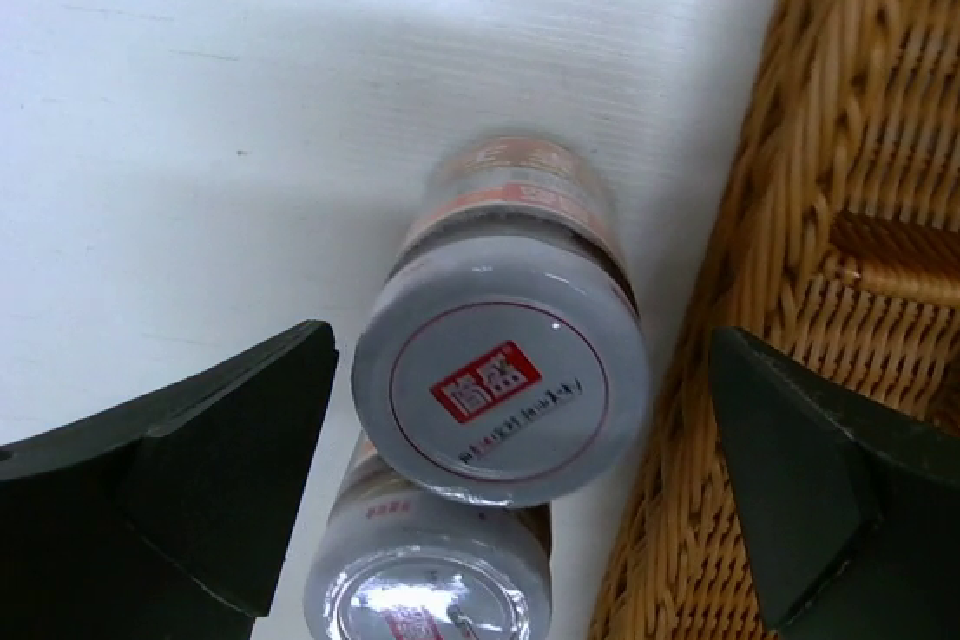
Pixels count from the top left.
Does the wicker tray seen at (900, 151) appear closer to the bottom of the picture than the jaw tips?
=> No.
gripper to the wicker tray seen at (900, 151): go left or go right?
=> That's right.
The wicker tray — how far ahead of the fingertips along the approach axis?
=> 0.077 metres.
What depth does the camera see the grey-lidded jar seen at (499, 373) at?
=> About 0.135 metres.
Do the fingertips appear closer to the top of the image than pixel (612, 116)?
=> No.
